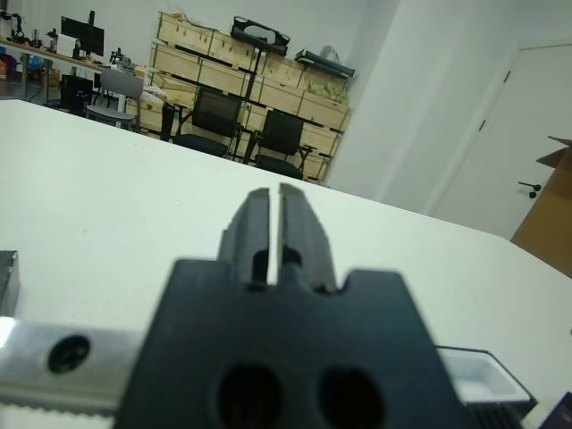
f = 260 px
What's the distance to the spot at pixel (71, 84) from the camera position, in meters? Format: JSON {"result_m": 2.869}
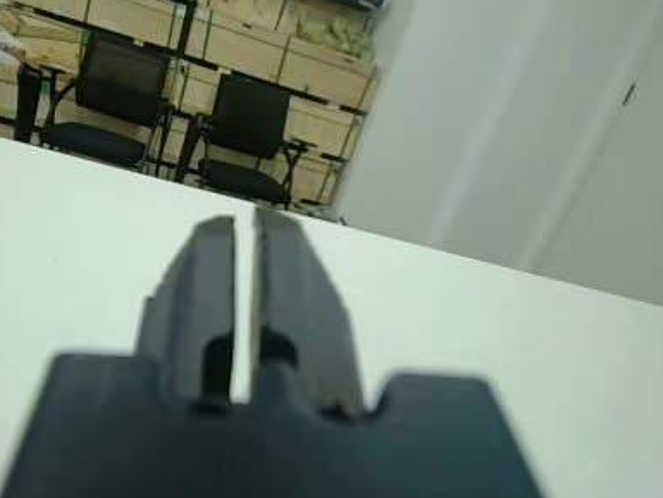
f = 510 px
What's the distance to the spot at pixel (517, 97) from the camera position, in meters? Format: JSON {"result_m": 2.807}
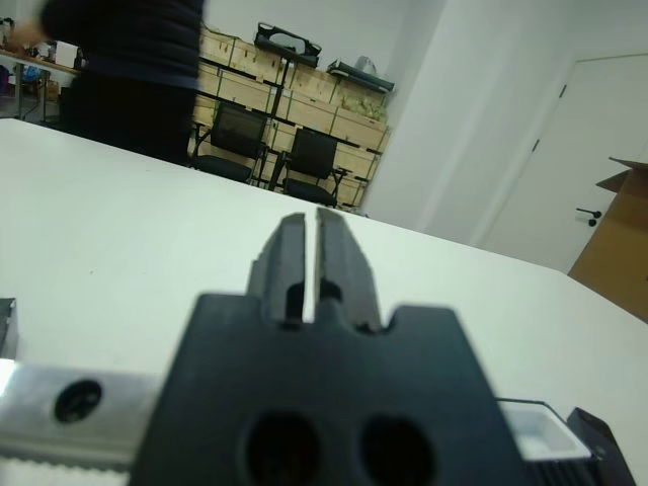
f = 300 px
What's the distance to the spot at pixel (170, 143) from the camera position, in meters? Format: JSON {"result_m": 0.977}
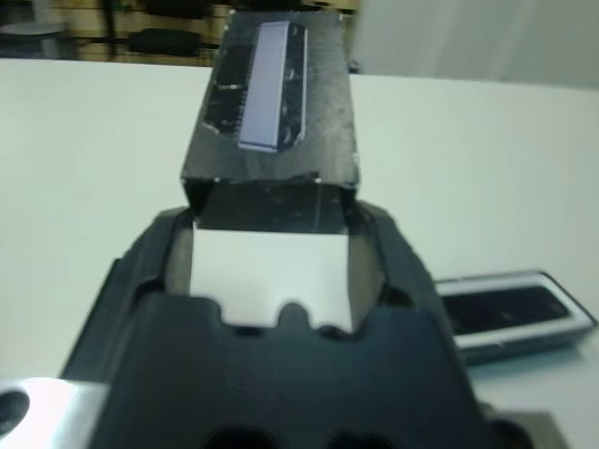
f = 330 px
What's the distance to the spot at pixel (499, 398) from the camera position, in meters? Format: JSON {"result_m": 0.201}
